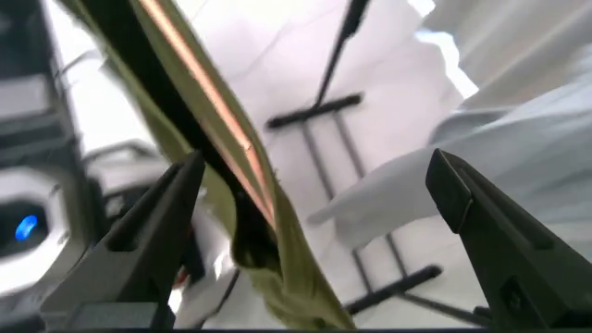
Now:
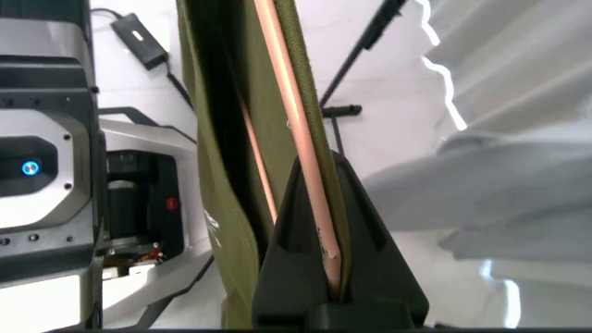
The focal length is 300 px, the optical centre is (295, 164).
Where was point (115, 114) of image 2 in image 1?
[120, 150]
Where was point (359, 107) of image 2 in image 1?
[357, 96]
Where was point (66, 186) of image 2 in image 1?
[60, 238]
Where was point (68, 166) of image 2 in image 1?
[60, 219]
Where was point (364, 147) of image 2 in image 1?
[371, 135]
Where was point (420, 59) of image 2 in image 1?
[413, 34]
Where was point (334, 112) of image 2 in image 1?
[335, 106]
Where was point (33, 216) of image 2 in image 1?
[34, 275]
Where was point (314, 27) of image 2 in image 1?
[298, 24]
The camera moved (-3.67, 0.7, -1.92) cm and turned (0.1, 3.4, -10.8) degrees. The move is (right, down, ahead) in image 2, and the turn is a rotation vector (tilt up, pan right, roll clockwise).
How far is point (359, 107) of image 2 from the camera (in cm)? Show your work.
Same point in image 1: (357, 96)
Lens distortion: small
Corrected for the turn = (357, 96) rotated by (-0.1, -3.4, 10.8) degrees = (350, 108)
Disparity in x = 350 - 359 = -9 px, too small to triangulate
Depth ≈ 125.1 cm
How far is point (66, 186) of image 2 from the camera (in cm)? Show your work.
Same point in image 1: (60, 238)
Lens distortion: small
Corrected for the turn = (60, 238) rotated by (-0.1, -3.4, 10.8) degrees = (19, 193)
Disparity in x = 19 - 66 = -47 px
Pixels from centre = 19 - 295 = -276 px
Depth = (focal length * move right - pixels from centre * move ahead) / disparity = (300 * (-3.67) - (-276) * (-1.92)) / (-47) = (-1101 - 529.92) / (-47) = -1630.92 / (-47) = 34.7 cm
